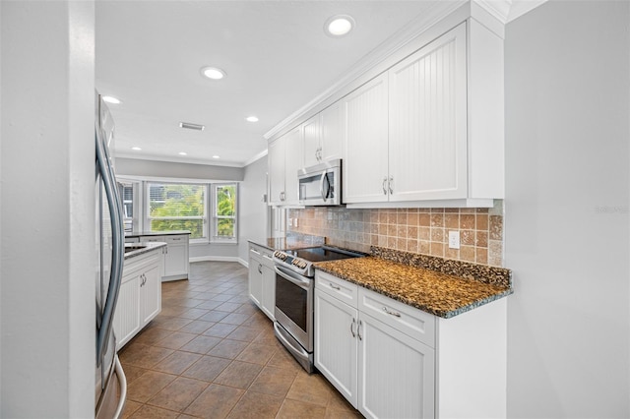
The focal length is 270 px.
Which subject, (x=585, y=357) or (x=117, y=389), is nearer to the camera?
(x=117, y=389)

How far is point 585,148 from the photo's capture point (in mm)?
1266

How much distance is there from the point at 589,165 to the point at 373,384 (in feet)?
5.16

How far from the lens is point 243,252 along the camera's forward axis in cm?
632

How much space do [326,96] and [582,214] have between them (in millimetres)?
1999

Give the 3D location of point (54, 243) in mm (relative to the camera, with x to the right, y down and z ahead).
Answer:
(-563, 73, 579)

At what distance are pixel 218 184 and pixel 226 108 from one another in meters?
4.04

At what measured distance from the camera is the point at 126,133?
3881mm

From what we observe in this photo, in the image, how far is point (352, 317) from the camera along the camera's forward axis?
5.60 feet

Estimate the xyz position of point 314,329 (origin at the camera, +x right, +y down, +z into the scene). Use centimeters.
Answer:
(0, 95, 212)

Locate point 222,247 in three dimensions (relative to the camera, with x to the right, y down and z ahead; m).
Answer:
(-2.32, 0.96, 6.76)

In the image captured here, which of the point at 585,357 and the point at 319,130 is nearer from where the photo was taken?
the point at 585,357

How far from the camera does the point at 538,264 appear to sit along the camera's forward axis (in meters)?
1.41

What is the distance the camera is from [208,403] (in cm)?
187

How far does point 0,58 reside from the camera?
549mm

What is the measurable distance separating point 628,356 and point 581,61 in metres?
1.35

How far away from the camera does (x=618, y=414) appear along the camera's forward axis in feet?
3.88

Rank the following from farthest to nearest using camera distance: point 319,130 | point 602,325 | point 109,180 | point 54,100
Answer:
point 319,130, point 602,325, point 109,180, point 54,100

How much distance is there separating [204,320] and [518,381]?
3080 mm

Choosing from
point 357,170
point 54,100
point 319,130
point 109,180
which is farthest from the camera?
point 319,130

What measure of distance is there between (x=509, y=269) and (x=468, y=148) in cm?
74

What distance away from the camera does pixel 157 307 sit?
315 cm

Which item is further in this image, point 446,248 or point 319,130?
point 319,130
